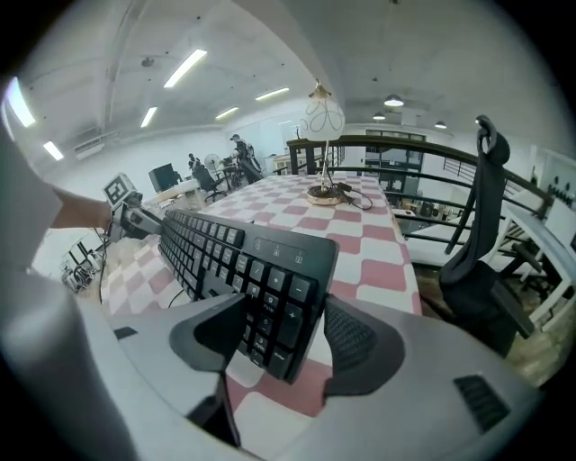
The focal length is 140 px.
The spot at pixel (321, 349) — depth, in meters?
Approx. 0.135 meters.
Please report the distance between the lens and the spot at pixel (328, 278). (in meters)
Approx. 0.094 meters.
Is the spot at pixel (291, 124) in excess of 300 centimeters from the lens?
Yes.
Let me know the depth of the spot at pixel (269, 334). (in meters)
Approx. 0.096 meters.
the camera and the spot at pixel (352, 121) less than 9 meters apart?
Yes.
